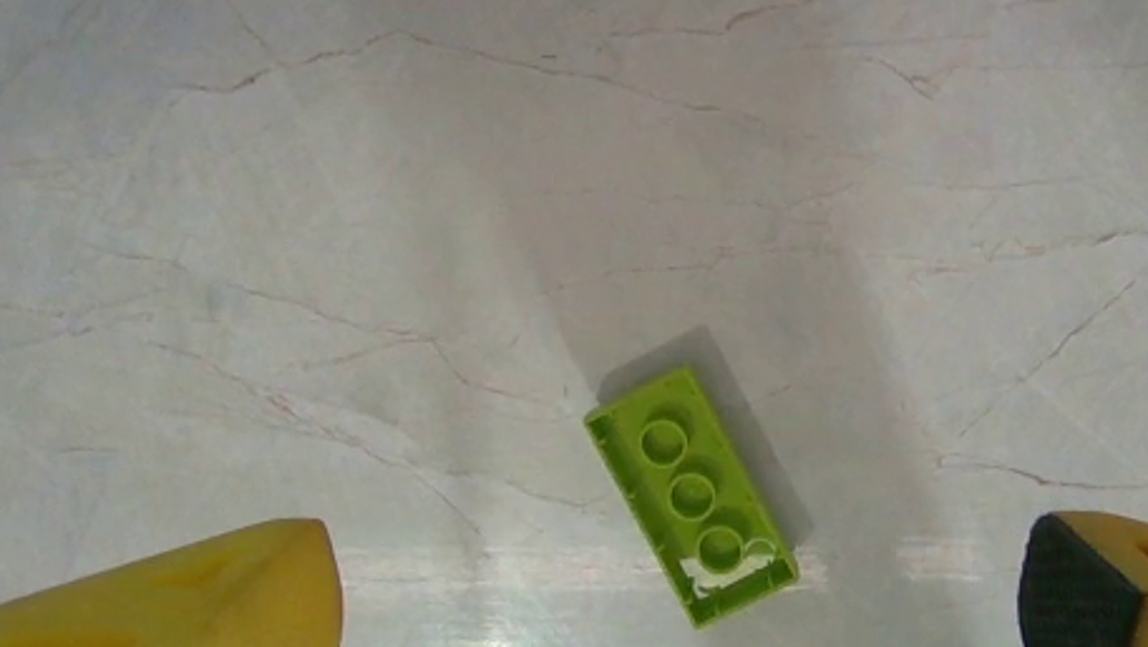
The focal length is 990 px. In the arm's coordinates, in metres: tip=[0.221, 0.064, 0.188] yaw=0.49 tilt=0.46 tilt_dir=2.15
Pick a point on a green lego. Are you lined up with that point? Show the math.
Green lego: at (691, 489)
Spot straight below the gripper: (708, 325)
Error right in the image ≈ -0.006 m
Error up in the image ≈ -0.042 m
Image right, in the arm's axes = (cos(yaw), sin(yaw)) = (cos(0.49), sin(0.49)) = (0.882, 0.471)
Image up, in the arm's axes = (-sin(yaw), cos(yaw)) = (-0.471, 0.882)
Move = error right × image right + error up × image up = -0.006 × (0.882, 0.471) + (-0.042) × (-0.471, 0.882) = (0.014, -0.040) m
Goal = tip + move = (0.221, 0.064) + (0.014, -0.040) = (0.235, 0.024) m
Distance to move = √(0.014² + (-0.040)²) = 0.042 m
Lined up (within 0.02 m)? 0.042 ≥ 0.02, so no
